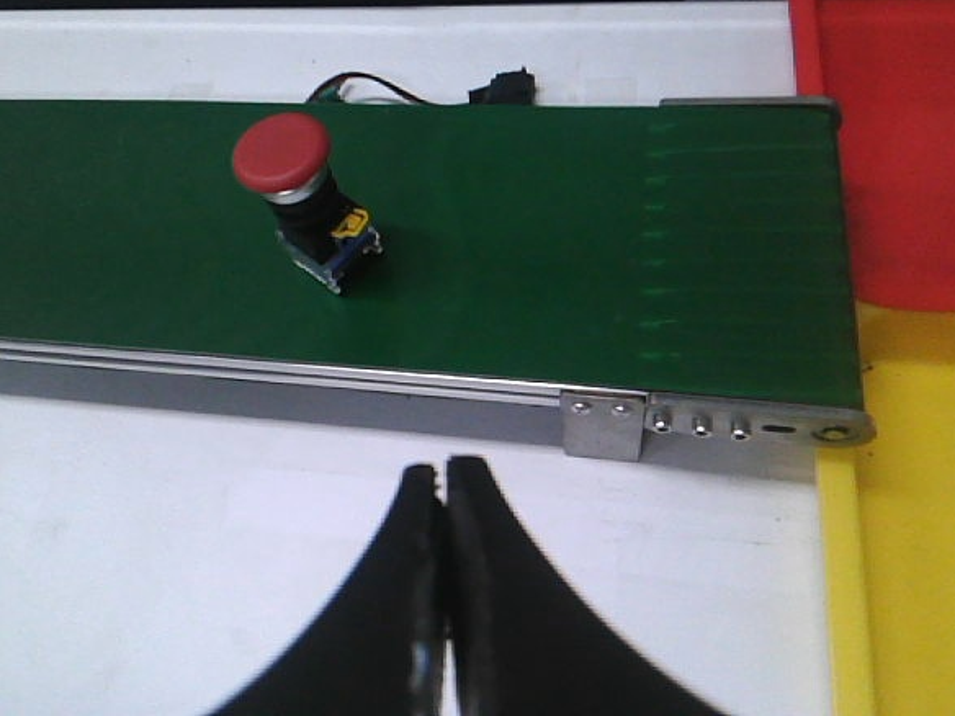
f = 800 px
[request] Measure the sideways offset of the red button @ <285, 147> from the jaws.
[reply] left: 0.061 meters
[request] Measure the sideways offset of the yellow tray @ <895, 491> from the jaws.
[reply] right: 0.188 meters
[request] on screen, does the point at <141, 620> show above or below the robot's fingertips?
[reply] below
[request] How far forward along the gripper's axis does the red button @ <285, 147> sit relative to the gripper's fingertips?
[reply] approximately 0.202 meters
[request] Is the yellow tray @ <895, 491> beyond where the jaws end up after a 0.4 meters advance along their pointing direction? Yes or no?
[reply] no
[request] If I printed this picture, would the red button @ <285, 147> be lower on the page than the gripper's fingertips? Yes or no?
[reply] no
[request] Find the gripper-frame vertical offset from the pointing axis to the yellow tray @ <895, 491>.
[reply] down: 0.123 meters
